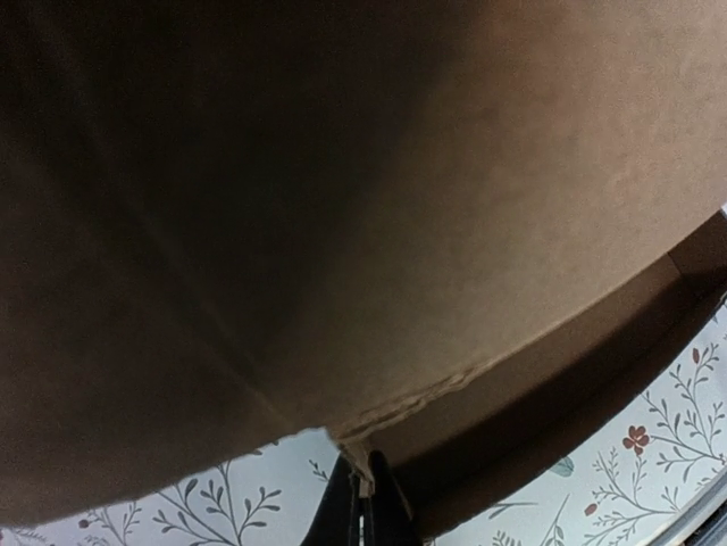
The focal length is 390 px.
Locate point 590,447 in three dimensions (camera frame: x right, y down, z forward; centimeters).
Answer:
(12.6, 9.8, 17.0)

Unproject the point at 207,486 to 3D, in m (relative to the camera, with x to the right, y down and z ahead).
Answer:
(-0.080, 0.115, 0.171)

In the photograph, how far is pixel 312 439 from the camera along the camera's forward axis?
18.4 centimetres

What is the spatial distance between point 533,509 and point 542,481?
0.050 feet

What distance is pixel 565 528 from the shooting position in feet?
0.49

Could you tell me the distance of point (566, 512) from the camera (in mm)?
155

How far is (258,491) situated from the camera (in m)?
0.17

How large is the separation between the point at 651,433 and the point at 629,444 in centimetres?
1.8

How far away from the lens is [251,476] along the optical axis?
0.572 ft

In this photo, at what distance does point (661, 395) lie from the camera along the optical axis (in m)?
0.18

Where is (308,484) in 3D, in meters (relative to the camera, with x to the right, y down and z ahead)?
(-0.026, 0.108, 0.173)

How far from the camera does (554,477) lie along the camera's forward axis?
6.49 inches

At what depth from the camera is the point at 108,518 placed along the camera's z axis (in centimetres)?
15.8

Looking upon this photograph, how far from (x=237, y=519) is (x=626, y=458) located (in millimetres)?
213

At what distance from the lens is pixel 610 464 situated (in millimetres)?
164

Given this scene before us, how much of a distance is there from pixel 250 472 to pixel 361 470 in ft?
0.41
